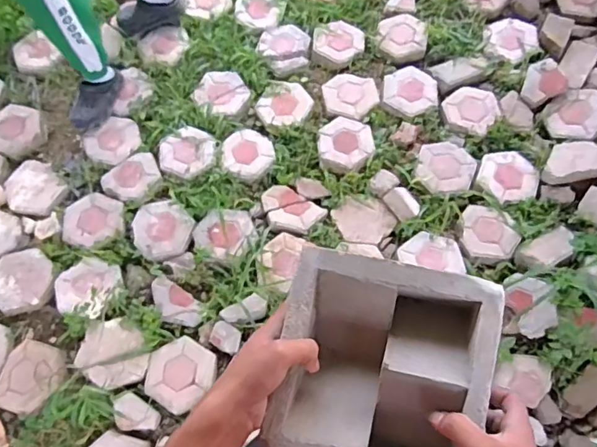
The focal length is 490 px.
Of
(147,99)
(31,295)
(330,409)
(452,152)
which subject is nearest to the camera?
(330,409)

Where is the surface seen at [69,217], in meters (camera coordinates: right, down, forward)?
(-0.781, -0.018, 1.699)

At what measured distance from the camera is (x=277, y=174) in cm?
175.1

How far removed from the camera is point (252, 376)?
427 millimetres

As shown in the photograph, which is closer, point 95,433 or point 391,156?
point 95,433

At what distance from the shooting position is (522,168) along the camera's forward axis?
168.5 centimetres

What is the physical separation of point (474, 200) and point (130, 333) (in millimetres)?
1187

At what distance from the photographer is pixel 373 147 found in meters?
1.752

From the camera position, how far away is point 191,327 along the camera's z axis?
59.68 inches

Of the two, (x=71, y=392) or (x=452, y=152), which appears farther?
(x=452, y=152)

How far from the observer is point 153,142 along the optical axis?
1838mm

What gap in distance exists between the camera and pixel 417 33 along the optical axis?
6.447 feet

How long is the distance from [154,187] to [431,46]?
1.179m

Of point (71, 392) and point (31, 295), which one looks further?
point (31, 295)

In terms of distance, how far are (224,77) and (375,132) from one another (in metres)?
0.611

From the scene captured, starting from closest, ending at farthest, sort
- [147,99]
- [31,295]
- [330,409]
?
[330,409] → [31,295] → [147,99]

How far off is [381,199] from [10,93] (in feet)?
4.949

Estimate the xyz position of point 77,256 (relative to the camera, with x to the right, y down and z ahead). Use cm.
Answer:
(-72.0, 10.7, 161.6)

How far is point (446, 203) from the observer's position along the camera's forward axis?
164.9cm

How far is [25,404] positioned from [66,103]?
114.2 centimetres

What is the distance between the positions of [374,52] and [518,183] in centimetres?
75.5

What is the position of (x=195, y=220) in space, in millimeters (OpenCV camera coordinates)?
(-347, -8, 1674)

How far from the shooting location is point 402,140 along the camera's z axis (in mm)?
1788
